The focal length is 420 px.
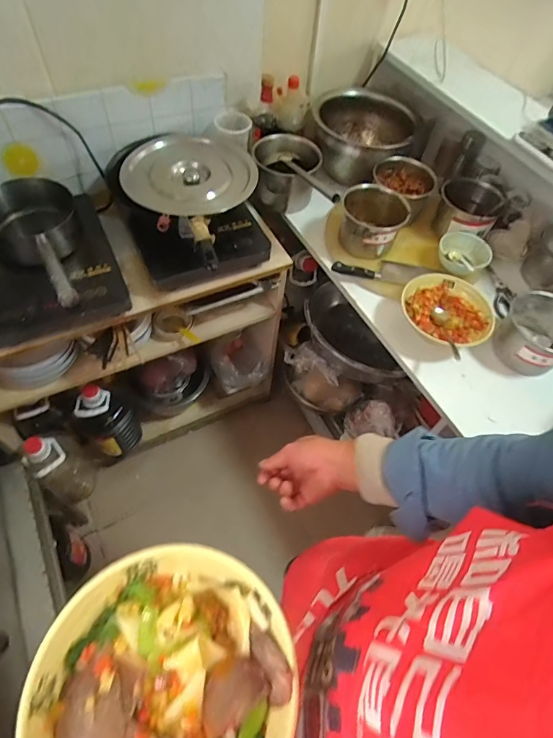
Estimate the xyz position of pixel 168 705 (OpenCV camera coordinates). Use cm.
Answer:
(-8.2, 25.7, 32.3)

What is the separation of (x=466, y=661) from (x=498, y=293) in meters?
0.908

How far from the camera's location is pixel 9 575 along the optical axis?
0.792 m

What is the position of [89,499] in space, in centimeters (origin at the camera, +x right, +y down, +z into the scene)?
(-58.4, 40.6, 132.0)

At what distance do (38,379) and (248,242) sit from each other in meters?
0.571

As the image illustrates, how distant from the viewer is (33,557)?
83.2 cm

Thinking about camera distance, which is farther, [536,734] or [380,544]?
[380,544]

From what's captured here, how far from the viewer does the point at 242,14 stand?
86.9 centimetres

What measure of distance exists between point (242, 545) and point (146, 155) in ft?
3.982

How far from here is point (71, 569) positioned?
1.068 metres

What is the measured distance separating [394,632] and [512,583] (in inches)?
3.61

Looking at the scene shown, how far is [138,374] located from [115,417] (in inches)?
5.66

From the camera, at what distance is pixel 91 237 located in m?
0.890

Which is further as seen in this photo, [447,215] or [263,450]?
[263,450]

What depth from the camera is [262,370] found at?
1294 mm

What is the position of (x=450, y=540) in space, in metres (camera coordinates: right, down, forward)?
(0.142, 0.140, 0.347)

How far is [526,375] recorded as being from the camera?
87.3 cm

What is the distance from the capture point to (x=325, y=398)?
1188mm

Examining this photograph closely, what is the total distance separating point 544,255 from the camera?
37.51 inches

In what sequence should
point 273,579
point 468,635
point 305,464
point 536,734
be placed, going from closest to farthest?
point 536,734
point 468,635
point 305,464
point 273,579

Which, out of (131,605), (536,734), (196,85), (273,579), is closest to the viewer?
(536,734)

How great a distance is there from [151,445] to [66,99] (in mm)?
973

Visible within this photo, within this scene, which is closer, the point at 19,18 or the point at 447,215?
the point at 19,18
